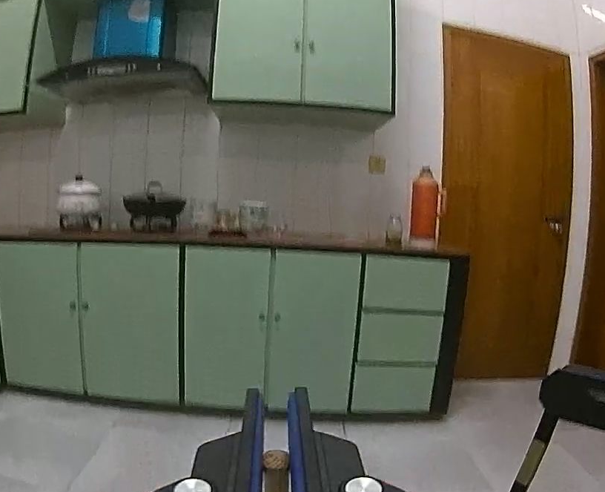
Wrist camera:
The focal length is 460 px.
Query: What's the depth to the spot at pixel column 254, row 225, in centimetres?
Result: 190.3 centimetres
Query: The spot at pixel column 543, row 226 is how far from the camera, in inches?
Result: 95.4 inches
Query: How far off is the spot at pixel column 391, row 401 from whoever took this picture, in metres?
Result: 1.892 metres
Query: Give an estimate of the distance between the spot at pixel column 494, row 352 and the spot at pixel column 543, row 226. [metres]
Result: 0.795 metres
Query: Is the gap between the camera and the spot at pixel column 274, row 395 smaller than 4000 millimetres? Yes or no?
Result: Yes
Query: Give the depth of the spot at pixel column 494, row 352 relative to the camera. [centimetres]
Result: 248.5 centimetres
